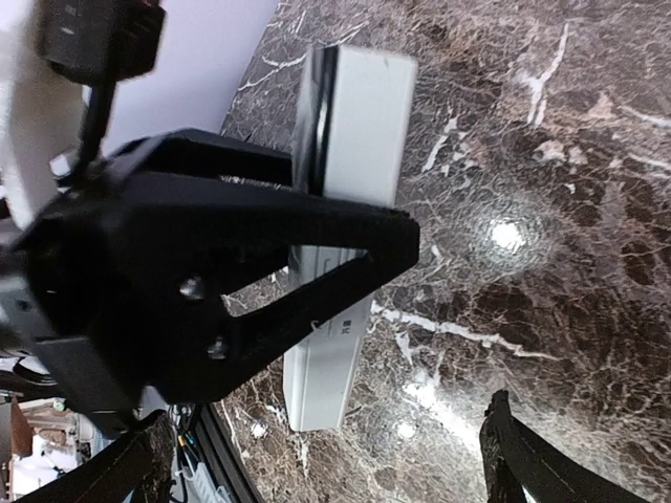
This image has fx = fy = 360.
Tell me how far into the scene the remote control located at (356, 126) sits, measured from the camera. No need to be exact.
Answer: About 84 mm.
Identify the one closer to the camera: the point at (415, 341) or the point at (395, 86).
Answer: The point at (395, 86).
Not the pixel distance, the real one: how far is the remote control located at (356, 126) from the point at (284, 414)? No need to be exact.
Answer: About 246 mm.
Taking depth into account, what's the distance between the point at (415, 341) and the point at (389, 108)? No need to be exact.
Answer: About 142 mm.
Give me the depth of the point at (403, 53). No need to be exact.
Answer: About 243 mm.
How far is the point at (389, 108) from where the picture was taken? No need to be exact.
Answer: About 83 mm.
